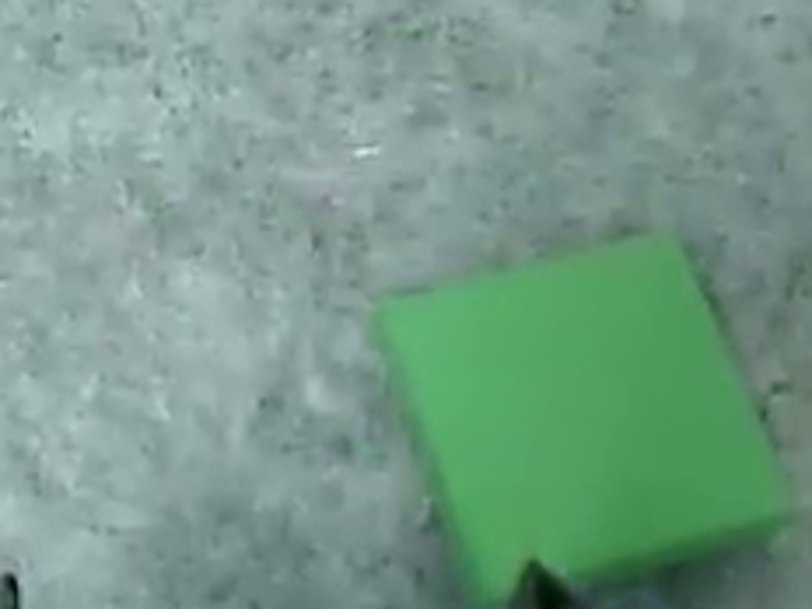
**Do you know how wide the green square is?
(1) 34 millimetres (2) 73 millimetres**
1

